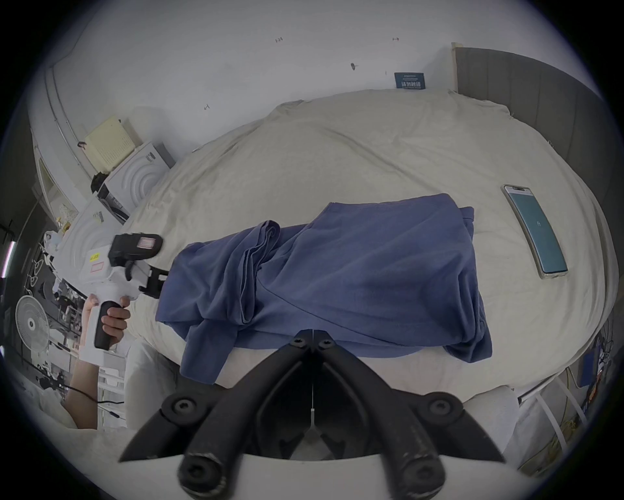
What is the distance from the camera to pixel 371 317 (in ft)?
0.424

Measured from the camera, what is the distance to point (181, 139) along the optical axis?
3.607ft

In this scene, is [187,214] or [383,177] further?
[187,214]

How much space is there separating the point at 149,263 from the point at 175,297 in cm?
27.1

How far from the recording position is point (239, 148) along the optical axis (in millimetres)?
568

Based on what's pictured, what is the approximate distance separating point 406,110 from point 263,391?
676 millimetres

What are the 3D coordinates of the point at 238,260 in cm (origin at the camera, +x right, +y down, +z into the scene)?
(-8.4, 1.2, 20.0)

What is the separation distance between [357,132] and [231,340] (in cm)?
47.5

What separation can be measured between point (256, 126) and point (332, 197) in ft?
2.337

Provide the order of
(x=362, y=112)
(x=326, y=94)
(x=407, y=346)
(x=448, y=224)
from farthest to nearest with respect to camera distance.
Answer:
(x=326, y=94) > (x=362, y=112) > (x=448, y=224) > (x=407, y=346)

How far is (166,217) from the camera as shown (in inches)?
17.53

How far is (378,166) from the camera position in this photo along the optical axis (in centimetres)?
28.3

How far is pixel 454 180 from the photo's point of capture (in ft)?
0.715

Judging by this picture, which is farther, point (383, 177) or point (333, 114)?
point (333, 114)

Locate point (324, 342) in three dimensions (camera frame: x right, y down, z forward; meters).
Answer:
(0.006, 0.048, 0.089)

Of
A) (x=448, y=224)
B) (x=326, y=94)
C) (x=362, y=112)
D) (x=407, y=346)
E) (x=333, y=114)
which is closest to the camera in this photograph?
(x=407, y=346)

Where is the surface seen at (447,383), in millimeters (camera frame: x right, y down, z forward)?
(121, 119, 107)

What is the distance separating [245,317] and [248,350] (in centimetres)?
4.0

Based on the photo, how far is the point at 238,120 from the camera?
3.223ft

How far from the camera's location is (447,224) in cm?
15.3

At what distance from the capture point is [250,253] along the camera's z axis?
197 millimetres

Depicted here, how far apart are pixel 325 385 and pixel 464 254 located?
14.7 cm

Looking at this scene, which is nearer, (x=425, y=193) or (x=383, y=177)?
(x=425, y=193)
